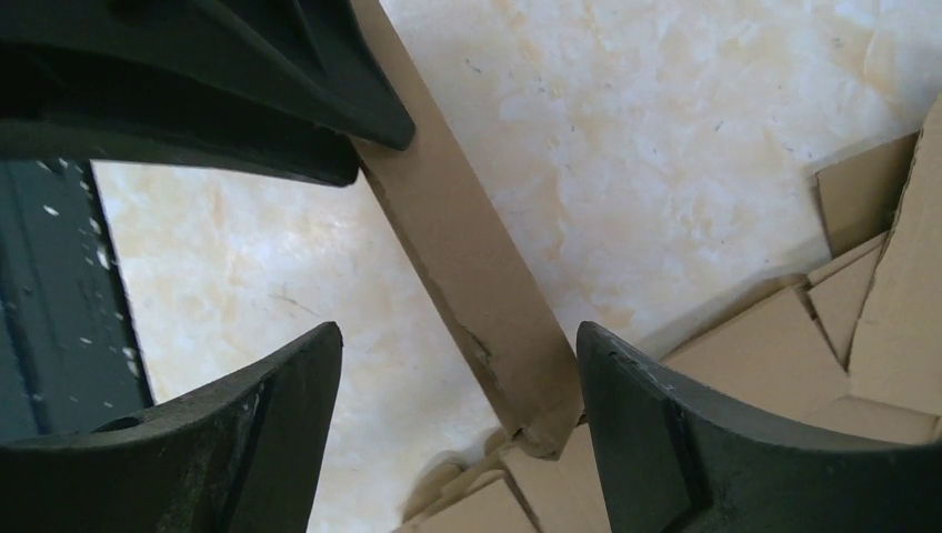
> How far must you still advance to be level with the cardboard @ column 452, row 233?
It's 1.7 cm.
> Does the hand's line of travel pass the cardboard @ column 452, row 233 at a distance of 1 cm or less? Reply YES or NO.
NO.
